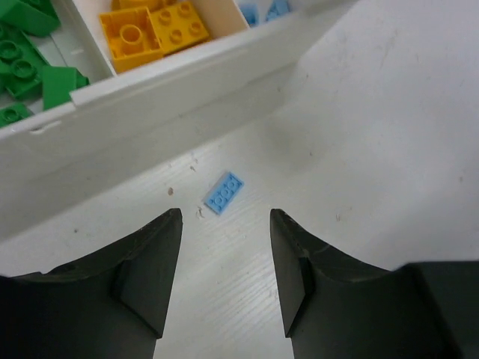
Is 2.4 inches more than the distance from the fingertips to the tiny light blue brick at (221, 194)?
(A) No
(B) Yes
A
